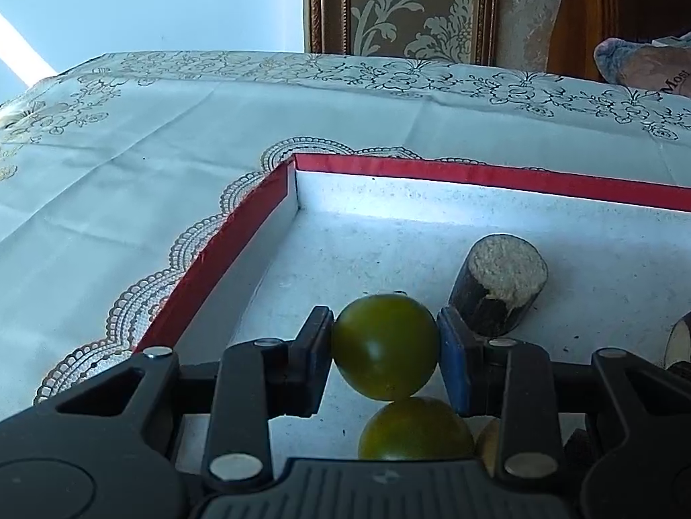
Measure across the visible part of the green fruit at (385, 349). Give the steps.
Real size ≈ 3.1 cm
Edges: (385, 294), (385, 400)
Apparent size = 400 - 294 = 106 px
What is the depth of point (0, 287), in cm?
21.1
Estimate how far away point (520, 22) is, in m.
1.090
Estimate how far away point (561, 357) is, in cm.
19.1
